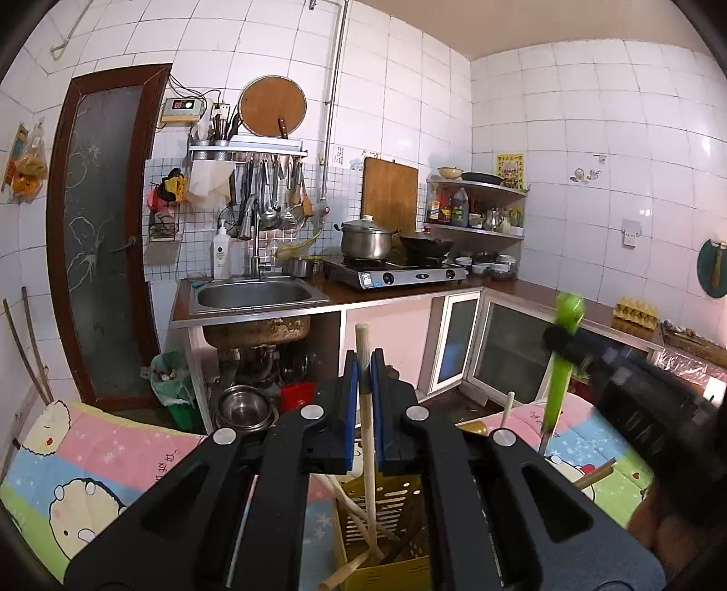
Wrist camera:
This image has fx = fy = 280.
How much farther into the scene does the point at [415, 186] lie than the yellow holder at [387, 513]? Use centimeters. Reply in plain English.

Depth difference is 161 cm.

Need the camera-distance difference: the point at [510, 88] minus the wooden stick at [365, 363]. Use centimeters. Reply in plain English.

The gap is 149 cm.

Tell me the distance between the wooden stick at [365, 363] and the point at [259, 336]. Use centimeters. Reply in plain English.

Somewhere around 93 cm.

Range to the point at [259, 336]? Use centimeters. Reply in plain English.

Maybe 95 cm.

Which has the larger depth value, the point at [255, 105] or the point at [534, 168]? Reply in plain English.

Probably the point at [534, 168].

